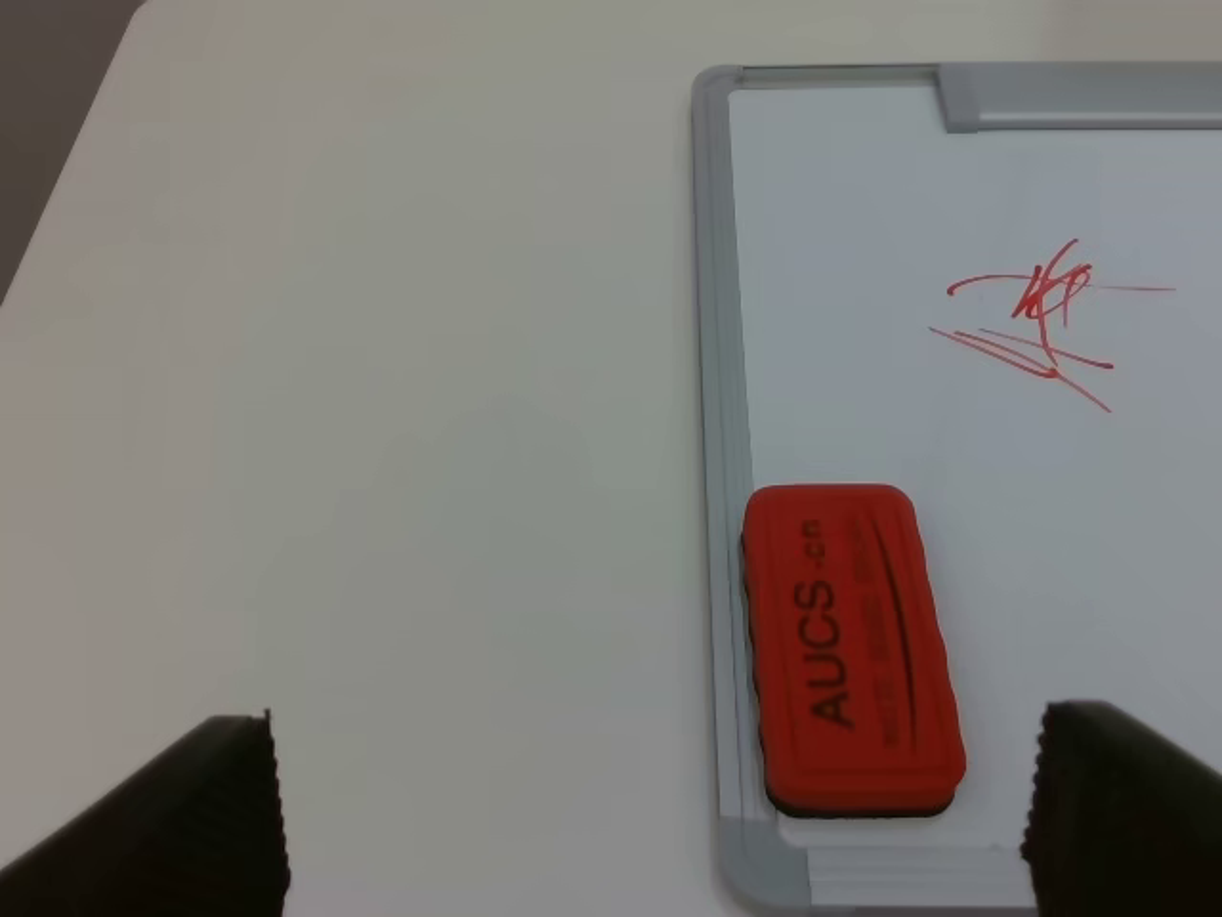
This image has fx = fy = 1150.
(1) how wide is the eraser at (844, 652), more than 0.038 m?
Solution: yes
